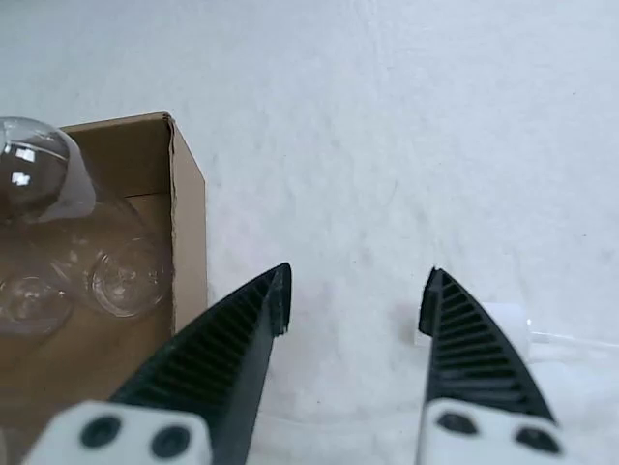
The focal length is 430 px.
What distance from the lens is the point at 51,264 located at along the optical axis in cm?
20.9

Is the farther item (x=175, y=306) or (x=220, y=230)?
(x=220, y=230)

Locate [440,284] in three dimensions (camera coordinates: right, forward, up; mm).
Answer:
(36, 132, -16)

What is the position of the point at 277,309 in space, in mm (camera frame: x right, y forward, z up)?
(-13, 124, -22)

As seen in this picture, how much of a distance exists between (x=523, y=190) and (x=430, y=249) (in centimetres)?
5.9

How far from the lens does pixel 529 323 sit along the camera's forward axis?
189 millimetres

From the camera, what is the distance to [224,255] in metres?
0.213

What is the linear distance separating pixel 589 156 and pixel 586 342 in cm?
10.0

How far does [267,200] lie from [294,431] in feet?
0.364

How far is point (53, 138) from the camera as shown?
0.129 meters

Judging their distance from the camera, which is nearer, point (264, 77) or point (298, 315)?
point (298, 315)

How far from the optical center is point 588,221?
0.210 m

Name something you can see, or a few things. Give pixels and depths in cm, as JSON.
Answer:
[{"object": "box wall", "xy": [189, 223], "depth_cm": 18.6}]

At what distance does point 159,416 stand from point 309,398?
11.8 centimetres

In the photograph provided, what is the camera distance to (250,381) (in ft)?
0.317

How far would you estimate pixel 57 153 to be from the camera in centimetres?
12.8

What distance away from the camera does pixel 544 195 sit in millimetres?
218

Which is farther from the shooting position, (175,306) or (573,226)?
(573,226)
